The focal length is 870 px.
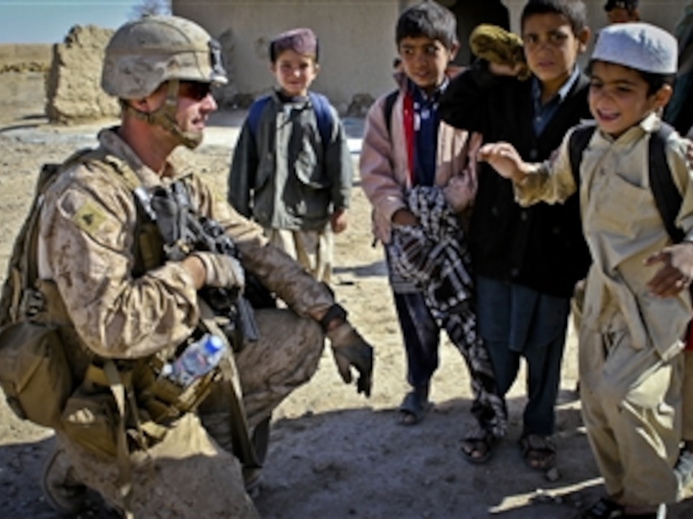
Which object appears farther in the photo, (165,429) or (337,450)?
(337,450)

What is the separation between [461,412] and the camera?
13.5ft

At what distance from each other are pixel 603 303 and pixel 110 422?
1.71 metres

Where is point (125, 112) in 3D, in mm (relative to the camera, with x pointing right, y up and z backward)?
(-774, 515, -3036)

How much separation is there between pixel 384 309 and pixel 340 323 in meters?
2.30

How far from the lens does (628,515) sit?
3.05 m

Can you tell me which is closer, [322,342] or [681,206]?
[681,206]

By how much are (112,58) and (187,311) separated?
3.03 ft

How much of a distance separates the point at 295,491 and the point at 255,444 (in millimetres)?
261

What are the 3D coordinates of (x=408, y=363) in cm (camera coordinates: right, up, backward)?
(29, -49, -410)

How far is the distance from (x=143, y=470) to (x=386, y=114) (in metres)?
1.83

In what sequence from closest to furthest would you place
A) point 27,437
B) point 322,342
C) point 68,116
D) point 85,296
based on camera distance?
point 85,296, point 322,342, point 27,437, point 68,116

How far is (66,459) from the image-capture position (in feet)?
10.6

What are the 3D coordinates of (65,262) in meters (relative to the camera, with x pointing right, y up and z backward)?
(-0.88, -0.01, -2.71)

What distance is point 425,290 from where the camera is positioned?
3.65m

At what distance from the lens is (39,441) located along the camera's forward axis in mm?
3929

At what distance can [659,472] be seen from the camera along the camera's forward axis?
288 centimetres

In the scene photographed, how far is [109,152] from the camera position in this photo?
2.98 m

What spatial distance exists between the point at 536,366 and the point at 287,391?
104 centimetres

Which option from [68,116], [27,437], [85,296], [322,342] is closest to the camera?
[85,296]

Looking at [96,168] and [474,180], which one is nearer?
[96,168]

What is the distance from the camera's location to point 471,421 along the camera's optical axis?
4.01m

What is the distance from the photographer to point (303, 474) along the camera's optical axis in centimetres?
361
